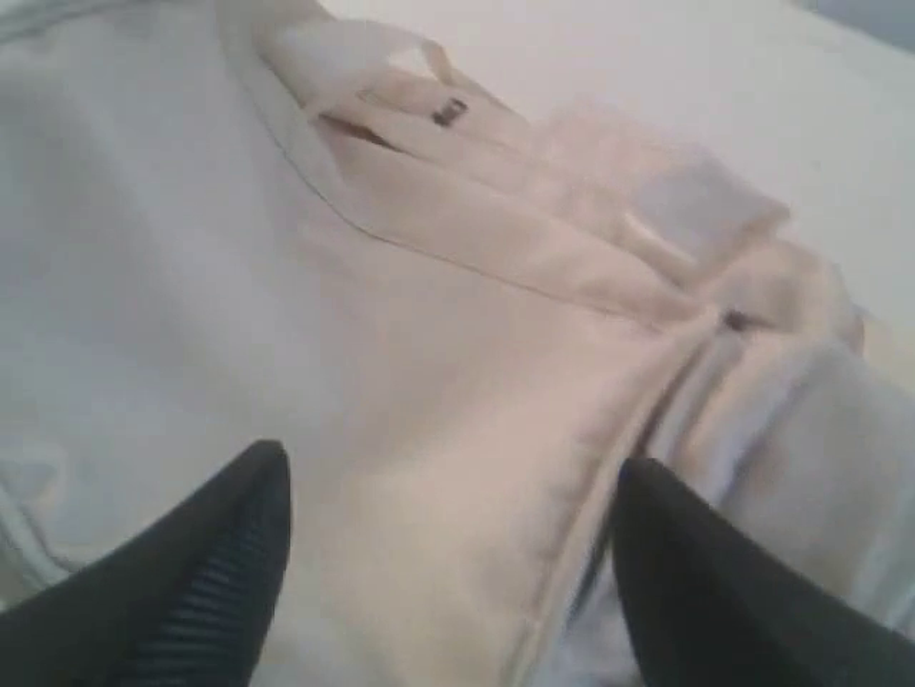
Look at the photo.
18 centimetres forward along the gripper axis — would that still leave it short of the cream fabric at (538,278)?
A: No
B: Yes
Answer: B: Yes
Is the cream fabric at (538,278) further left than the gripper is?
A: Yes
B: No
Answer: B: No
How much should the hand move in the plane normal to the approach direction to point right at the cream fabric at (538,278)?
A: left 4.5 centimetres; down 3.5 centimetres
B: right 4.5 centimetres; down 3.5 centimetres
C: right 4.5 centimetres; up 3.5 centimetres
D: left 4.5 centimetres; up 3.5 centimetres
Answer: B: right 4.5 centimetres; down 3.5 centimetres
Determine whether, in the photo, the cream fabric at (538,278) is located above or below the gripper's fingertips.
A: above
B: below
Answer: A: above
